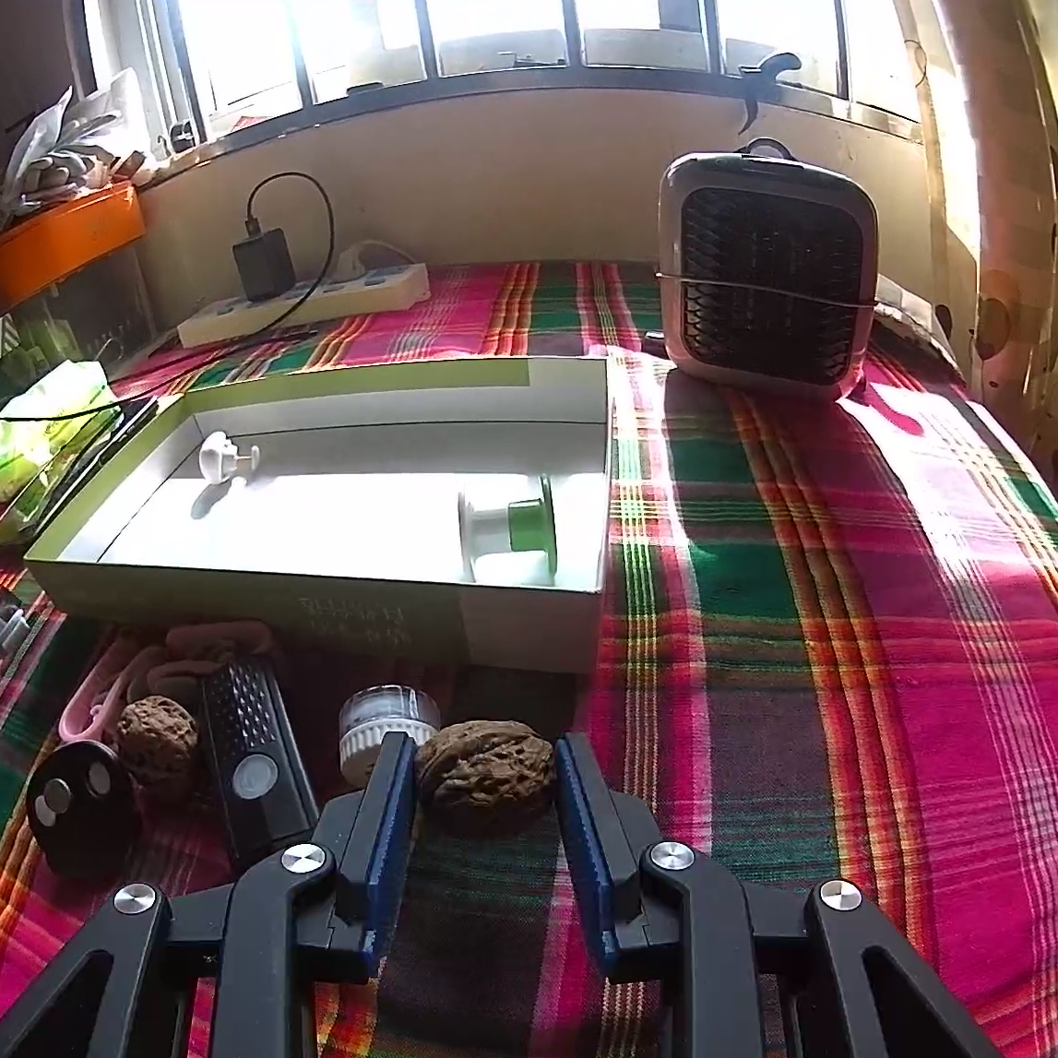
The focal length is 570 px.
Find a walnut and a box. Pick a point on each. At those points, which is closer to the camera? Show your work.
Walnut: at (485, 777), depth ~ 10.7 cm
Box: at (342, 548), depth ~ 22.0 cm
Comparison: 10.7 < 22.0
Answer: walnut
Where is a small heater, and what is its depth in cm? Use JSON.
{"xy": [767, 248], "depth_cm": 21.0}
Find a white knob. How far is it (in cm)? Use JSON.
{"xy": [219, 460], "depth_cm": 25.5}
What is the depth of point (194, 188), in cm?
46.5
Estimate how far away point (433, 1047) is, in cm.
10.1
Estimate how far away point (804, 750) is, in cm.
13.9
